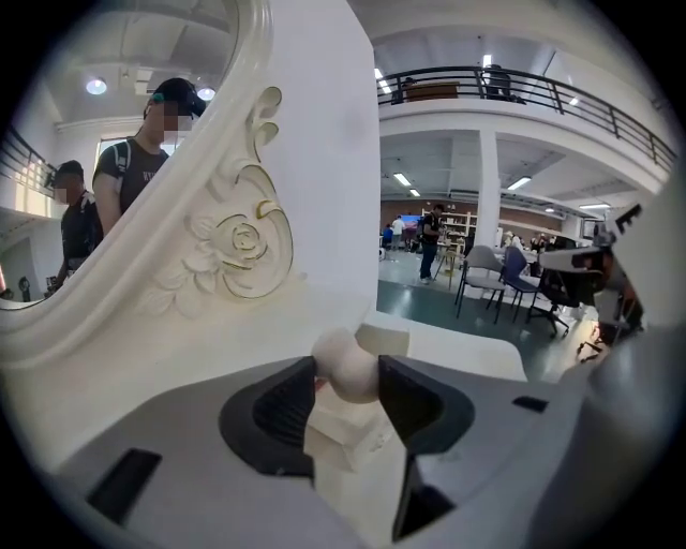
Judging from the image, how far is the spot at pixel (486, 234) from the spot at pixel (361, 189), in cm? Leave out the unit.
218.2

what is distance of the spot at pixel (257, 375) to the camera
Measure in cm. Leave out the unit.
6.4

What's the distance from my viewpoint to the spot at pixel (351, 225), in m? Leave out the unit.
0.483

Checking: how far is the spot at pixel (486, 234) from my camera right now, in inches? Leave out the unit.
67.2

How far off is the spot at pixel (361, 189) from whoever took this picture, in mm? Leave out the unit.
519

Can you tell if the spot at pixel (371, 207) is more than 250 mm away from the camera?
Yes.

